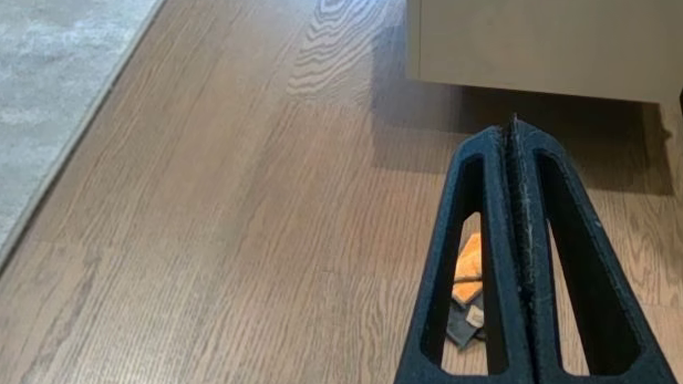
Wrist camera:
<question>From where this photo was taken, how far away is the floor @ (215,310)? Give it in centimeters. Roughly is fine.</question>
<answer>The camera's distance to the floor @ (215,310) comes out to 90 centimeters.</answer>
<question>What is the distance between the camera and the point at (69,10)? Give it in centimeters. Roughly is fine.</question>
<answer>The camera is separated from the point at (69,10) by 131 centimeters.</answer>
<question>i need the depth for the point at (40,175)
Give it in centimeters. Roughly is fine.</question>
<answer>The distance from the camera to the point at (40,175) is 106 centimeters.</answer>
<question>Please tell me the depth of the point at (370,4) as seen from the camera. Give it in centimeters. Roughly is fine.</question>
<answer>The z-distance from the camera to the point at (370,4) is 129 centimeters.</answer>
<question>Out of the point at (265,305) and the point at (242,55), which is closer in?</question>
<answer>From the camera's viewpoint, the closer of the point at (265,305) and the point at (242,55) is the point at (265,305).</answer>
